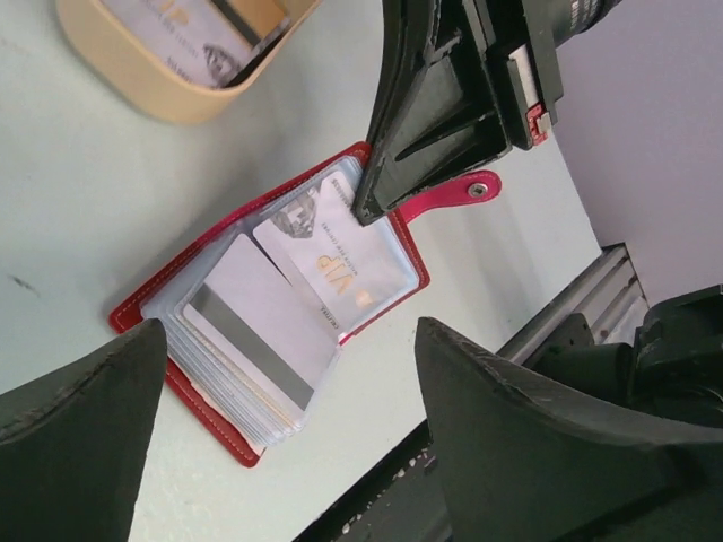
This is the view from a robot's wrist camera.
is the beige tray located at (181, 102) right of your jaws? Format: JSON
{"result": false}

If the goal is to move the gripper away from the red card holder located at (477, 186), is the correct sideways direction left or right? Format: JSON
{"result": "left"}

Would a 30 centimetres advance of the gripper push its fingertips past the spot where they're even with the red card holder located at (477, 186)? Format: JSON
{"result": true}

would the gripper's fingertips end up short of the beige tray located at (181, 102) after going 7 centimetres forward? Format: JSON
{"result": true}

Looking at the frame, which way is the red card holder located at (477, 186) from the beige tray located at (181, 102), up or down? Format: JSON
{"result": "down"}

